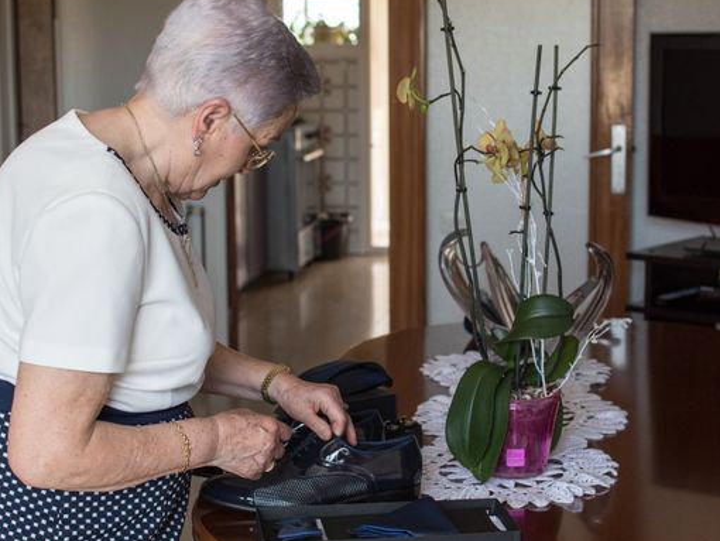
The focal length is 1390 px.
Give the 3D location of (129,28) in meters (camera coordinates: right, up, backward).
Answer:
(-0.91, 0.95, -5.47)

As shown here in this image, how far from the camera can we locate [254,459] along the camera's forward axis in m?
1.71

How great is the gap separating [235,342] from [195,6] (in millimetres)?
4181

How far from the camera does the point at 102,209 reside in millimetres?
1543

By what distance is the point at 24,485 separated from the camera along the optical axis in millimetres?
1669

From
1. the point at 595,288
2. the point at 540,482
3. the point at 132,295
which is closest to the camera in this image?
the point at 132,295

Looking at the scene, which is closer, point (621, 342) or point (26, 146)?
point (26, 146)

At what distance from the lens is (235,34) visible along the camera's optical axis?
5.37 ft

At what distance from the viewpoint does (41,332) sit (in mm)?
1486

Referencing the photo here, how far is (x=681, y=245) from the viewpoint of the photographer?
4.78m

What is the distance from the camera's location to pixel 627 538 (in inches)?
70.2

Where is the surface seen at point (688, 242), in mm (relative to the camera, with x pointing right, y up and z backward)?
(1131, 97, -4814)

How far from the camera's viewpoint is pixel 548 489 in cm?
197

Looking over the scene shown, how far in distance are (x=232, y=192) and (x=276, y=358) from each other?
1.01 meters

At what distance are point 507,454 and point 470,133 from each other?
10.3 feet

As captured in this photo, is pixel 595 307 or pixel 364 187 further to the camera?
pixel 364 187

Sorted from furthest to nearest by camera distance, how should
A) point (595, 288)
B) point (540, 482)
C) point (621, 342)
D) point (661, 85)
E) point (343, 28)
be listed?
point (343, 28)
point (661, 85)
point (621, 342)
point (595, 288)
point (540, 482)

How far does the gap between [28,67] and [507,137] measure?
3.71 meters

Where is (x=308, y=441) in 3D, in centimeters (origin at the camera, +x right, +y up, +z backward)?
(-7, -24, -191)

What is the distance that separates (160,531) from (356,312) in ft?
17.7

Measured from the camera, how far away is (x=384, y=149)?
362 inches

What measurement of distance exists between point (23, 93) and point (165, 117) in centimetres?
388
